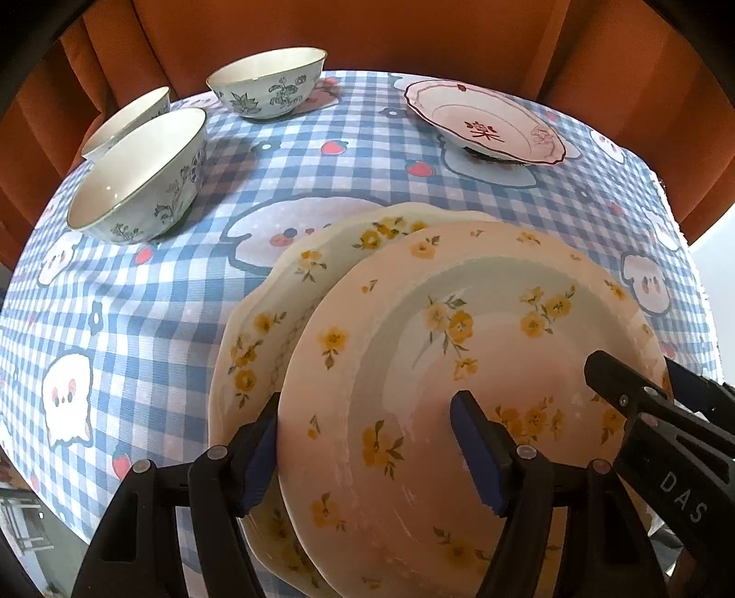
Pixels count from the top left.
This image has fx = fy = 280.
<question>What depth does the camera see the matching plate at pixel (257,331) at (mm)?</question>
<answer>roughly 118 millimetres</answer>
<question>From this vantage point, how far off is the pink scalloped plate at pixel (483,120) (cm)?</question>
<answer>roughly 24.9 centimetres</answer>
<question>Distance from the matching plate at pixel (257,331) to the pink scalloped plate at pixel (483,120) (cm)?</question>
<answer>roughly 32.7 centimetres</answer>
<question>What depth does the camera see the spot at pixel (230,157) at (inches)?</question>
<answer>roughly 8.3 inches</answer>
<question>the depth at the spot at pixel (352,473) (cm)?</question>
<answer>roughly 9.0 centimetres</answer>
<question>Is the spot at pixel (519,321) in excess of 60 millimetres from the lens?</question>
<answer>yes</answer>
